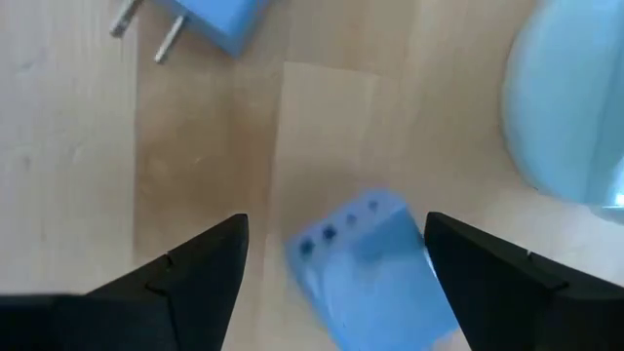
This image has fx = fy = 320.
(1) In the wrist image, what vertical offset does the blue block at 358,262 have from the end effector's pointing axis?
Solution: down by 0.3 inches
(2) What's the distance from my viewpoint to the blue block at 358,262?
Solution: 4.0 inches
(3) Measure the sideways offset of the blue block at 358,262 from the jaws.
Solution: right by 0.2 inches
